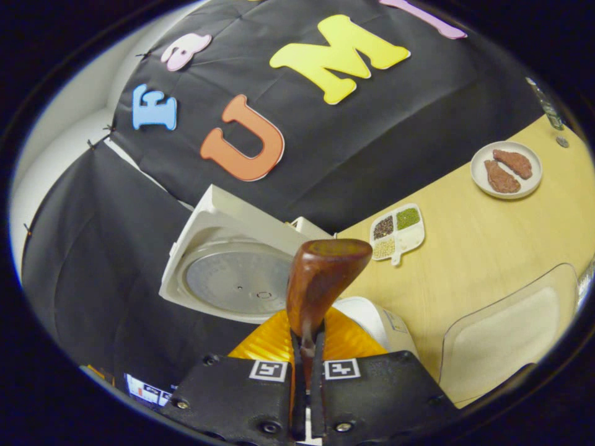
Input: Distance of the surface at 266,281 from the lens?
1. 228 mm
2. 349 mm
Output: 1.
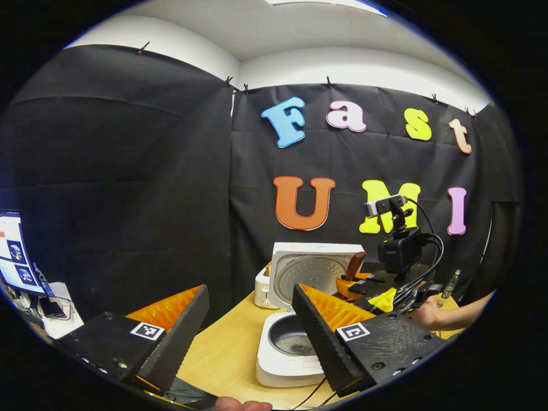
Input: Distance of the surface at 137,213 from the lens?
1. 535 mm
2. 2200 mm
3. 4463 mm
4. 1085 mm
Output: 1.
